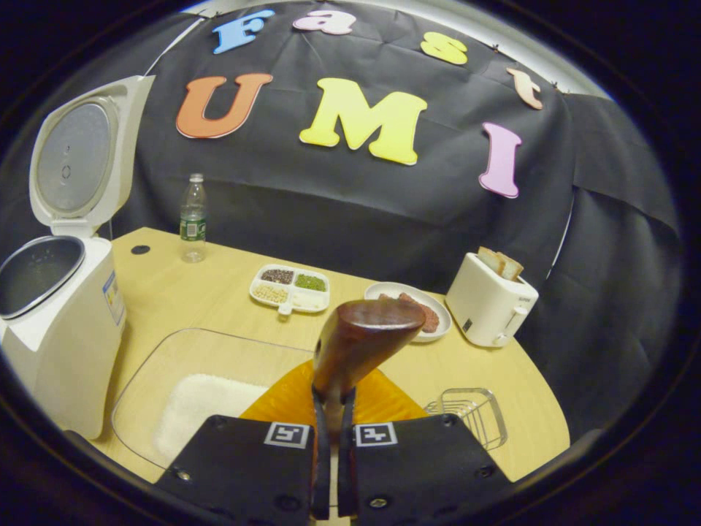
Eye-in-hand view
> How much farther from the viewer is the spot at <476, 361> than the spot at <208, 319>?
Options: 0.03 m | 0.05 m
0.05 m
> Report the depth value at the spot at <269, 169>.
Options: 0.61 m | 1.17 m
0.61 m
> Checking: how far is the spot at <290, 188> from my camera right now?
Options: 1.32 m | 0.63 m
0.63 m
